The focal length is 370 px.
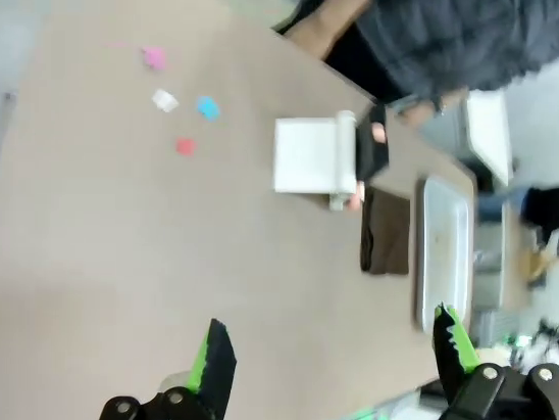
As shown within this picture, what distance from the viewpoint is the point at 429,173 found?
34.00 inches

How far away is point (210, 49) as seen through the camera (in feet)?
1.489

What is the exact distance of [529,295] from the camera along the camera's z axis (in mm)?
2270

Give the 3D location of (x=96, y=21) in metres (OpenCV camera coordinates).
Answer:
(-0.211, -0.215, 0.349)

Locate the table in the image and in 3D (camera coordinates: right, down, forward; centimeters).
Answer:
[123,271], at (-16.3, 6.2, 35.8)

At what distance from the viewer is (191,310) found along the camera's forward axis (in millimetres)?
407

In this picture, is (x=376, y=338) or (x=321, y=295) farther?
(x=376, y=338)

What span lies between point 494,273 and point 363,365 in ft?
5.746

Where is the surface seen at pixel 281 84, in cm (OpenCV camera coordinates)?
(0.1, -19.0, 53.7)

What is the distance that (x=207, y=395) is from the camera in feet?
0.340

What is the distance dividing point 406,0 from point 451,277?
0.709 m

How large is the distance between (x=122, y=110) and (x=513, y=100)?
359.1 centimetres

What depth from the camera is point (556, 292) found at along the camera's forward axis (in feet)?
8.459

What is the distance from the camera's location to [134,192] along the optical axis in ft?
1.226

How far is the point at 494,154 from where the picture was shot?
139.0 centimetres

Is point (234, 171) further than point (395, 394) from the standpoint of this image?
No

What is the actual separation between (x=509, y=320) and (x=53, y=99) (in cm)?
267.3
